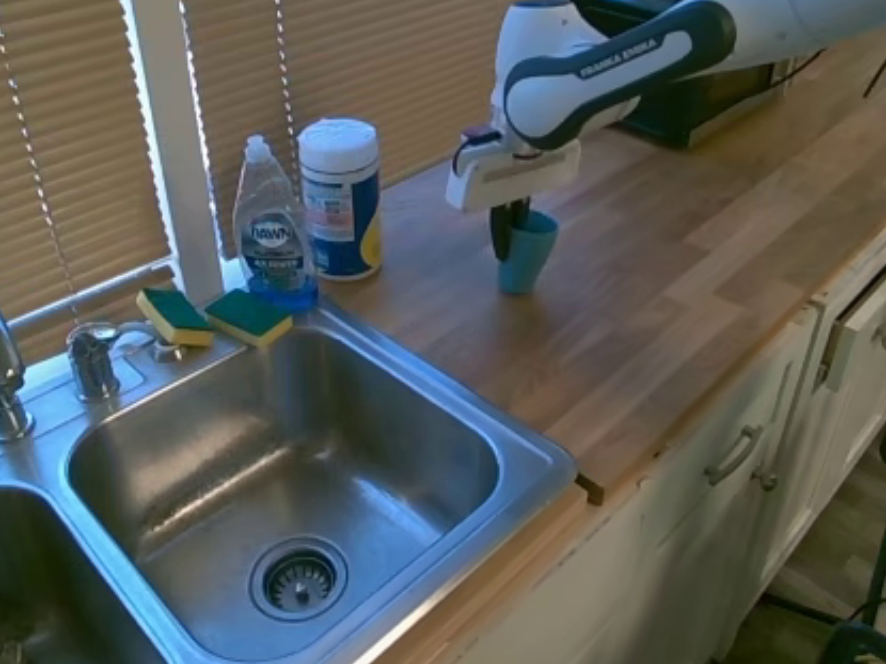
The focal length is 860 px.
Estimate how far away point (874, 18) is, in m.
0.735
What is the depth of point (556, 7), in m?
0.966
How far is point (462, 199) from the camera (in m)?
1.044
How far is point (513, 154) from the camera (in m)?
1.059
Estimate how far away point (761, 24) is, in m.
0.770
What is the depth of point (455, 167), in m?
1.033
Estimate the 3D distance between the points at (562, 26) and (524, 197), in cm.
24.2
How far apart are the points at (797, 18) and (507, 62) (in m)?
0.336
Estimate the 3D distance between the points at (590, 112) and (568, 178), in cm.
28.4
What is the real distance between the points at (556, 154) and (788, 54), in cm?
36.3
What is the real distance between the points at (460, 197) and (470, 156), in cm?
5.1
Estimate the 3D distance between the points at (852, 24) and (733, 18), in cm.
9.7
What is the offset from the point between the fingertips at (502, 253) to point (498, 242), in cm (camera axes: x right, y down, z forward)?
-0.8, -1.5, -1.8
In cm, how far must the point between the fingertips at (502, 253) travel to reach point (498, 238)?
3.1
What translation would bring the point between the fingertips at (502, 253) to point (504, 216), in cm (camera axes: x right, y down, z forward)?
-0.3, -4.9, -5.0
